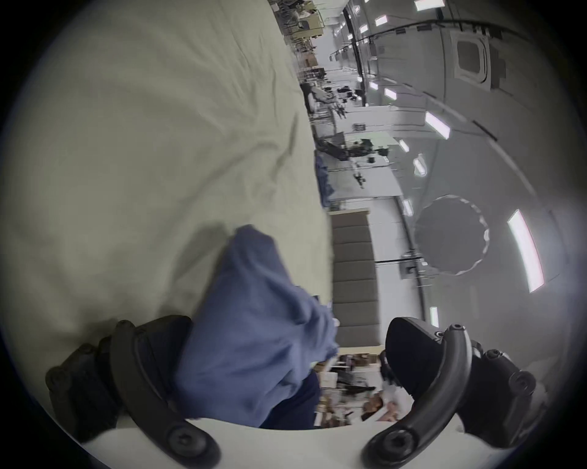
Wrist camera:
Query: Which is farther from the spot the photo was taken from, point (299,110) or point (393,115)?
Result: point (393,115)
Query: Next: depth of point (342,218) minus depth of point (272,153). A rough figure will do. Spell it out.
Result: one thousand two hundred eighty millimetres
Query: At what distance from the camera does point (340,313) appear? A rough figure will do. Spell it out.
Result: one thousand one hundred three millimetres
Query: Please report the distance between the lens and point (227,138). A rough figure will do. Spell it out.
Result: one hundred thirty-four millimetres
